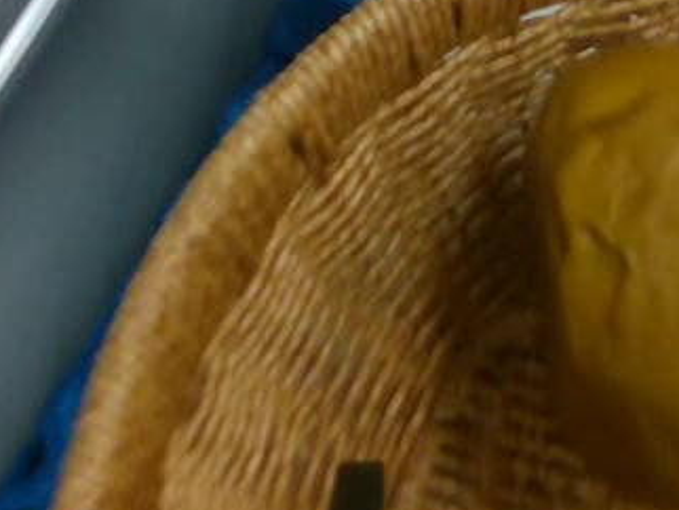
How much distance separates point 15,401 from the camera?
1.931ft

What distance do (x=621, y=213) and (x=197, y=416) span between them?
3.36 inches

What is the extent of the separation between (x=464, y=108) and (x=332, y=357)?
5.8 centimetres

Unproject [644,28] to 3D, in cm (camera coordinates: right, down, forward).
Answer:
(6.4, -4.8, 26.3)

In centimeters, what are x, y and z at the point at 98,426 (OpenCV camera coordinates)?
(-3.9, 2.8, 21.3)

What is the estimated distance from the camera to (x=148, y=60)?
1.928 feet

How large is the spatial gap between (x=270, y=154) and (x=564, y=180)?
0.054 meters

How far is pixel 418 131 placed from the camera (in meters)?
0.260

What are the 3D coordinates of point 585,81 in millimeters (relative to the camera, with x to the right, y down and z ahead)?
(47, -33, 242)

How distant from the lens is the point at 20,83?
0.485m

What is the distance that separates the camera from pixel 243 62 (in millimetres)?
660

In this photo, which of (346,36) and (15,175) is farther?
(15,175)

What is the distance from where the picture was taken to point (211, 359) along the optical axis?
0.780 ft

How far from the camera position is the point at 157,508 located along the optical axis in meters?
0.226

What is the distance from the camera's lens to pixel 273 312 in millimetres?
248

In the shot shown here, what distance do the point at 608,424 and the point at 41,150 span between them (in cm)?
35.9

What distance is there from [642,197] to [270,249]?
0.231 ft

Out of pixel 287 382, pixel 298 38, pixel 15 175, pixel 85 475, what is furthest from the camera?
pixel 298 38

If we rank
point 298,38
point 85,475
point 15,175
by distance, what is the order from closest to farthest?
point 85,475 < point 15,175 < point 298,38

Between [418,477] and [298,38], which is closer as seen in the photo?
[418,477]

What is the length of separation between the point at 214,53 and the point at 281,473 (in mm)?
411

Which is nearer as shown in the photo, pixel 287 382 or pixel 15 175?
pixel 287 382

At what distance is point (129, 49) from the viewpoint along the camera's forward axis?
57.0 centimetres
